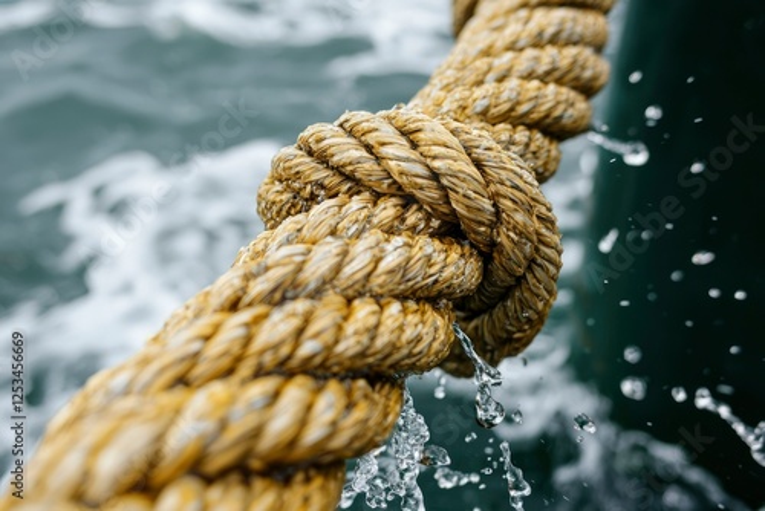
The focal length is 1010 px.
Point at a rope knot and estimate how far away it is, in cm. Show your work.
Pixel: (433, 208)
Edges: (305, 132), (553, 288)
Span in pixels = √((553 - 305)² + (288 - 132)²) = 293 px
Actual span ≈ 12.0 cm
Distance = focal length × actual span / span in pixels = 1010 × 12.0 / 293 = 41.4 cm
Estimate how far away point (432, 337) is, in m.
0.381
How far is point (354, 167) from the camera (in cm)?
40.9
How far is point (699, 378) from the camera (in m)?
0.534
